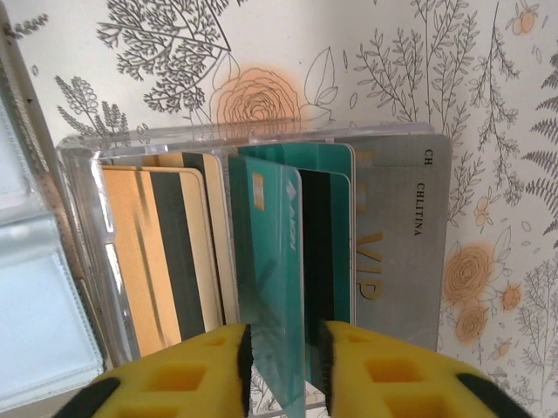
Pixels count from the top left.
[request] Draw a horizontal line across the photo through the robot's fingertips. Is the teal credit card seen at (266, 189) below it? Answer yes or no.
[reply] No.
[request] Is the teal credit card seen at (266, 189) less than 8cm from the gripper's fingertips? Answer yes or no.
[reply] Yes.
